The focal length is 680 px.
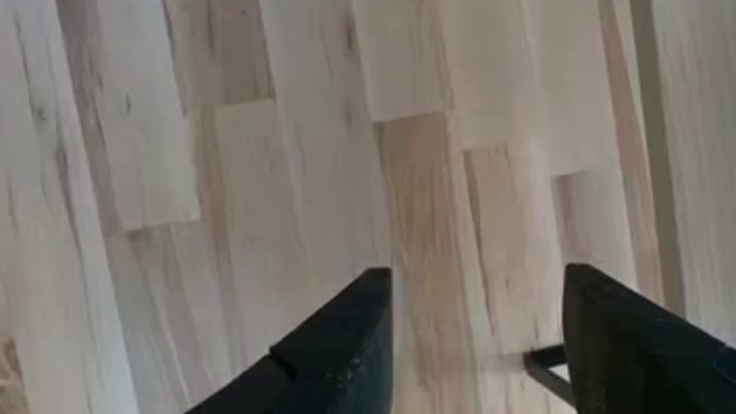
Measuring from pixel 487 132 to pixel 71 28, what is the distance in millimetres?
203

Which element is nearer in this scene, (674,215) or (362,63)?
(674,215)

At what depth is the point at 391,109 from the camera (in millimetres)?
338

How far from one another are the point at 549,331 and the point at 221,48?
224 millimetres

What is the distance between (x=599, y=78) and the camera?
1.174ft

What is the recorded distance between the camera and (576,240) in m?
0.362

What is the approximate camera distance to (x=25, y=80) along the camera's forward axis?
1.003 ft

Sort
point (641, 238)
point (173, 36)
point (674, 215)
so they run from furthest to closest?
point (641, 238) > point (173, 36) > point (674, 215)

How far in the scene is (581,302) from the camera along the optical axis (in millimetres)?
93

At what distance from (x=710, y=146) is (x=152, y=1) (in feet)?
0.805

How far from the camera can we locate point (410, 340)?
0.348 meters

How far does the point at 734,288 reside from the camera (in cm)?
21.4

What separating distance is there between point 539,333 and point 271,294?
0.145 metres

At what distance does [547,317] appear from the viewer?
36.2 centimetres

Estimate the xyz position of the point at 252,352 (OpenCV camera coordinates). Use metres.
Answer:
(-0.055, 0.070, 0.333)

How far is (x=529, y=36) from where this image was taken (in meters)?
0.348

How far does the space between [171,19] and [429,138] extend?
5.33 inches

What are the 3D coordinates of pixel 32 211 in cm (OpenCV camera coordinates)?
(-14.8, 0.1, 31.0)

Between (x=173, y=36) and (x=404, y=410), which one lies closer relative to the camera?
(x=173, y=36)

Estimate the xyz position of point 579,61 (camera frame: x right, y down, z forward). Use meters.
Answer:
(0.115, -0.079, 0.355)

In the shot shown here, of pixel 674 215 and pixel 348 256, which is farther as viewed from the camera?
pixel 348 256

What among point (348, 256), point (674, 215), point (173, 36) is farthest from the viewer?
point (348, 256)

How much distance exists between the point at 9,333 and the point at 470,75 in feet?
0.813
